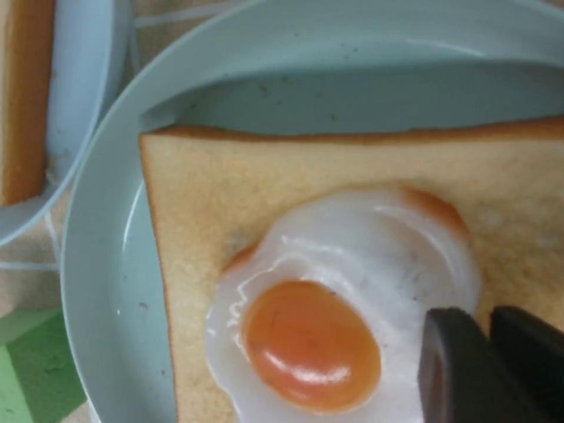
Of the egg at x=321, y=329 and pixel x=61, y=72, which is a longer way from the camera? I'd go with pixel x=61, y=72.
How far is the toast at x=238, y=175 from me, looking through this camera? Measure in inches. Roughly 5.6 in.
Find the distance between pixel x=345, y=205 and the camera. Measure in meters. Roughly 0.131 m from the viewpoint.
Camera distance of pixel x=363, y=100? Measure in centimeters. The depth is 14.2 cm.
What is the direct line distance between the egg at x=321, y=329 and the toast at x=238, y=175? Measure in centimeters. About 4.5 cm apart.
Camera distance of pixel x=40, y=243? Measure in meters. That's 0.200 m.
